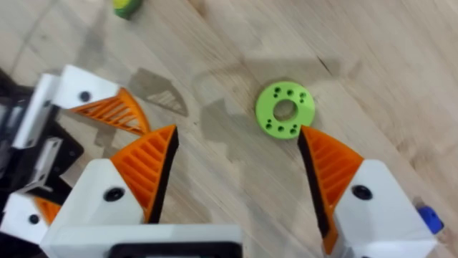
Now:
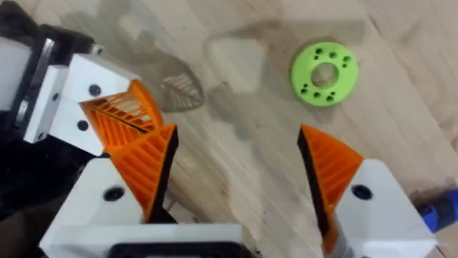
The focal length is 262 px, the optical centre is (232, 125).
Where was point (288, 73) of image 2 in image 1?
[253, 111]
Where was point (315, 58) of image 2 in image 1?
[275, 96]
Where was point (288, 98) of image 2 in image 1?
[255, 133]
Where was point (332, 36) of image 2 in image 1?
[288, 76]
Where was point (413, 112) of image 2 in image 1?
[370, 137]
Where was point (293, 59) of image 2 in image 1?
[256, 98]
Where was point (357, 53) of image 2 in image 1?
[310, 90]
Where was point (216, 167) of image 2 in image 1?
[194, 205]
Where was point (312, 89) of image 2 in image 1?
[275, 123]
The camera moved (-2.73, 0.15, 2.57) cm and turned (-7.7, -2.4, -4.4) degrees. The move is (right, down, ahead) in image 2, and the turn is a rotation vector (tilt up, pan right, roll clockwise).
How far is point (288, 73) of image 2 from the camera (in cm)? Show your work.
Match in image 1: (253, 111)
Lens distortion: small
With the camera's turn undone = (253, 111) rotated by (7.7, 2.4, 4.4) degrees = (267, 77)
Shift in x = 267 − 288 = -21 px
Pixels from centre = 267 − 232 = 35 px
Depth = (focal length × move right − pixels from centre × move ahead) ÷ shift = (262 × (-2.73) − 35 × 2.57) ÷ (-21) = (-715.26 − 89.95) ÷ (-21) = -805.21 ÷ (-21) = 38.3 cm
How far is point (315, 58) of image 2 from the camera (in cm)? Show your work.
Match in image 1: (275, 96)
Lens distortion: small
With the camera's turn undone = (275, 96) rotated by (7.7, 2.4, 4.4) degrees = (291, 63)
Shift in x = 291 − 315 = -24 px
Pixels from centre = 291 − 232 = 59 px
Depth = (focal length × move right − pixels from centre × move ahead) ÷ shift = (262 × (-2.73) − 59 × 2.57) ÷ (-24) = (-715.26 − 151.63) ÷ (-24) = -866.89 ÷ (-24) = 36.1 cm
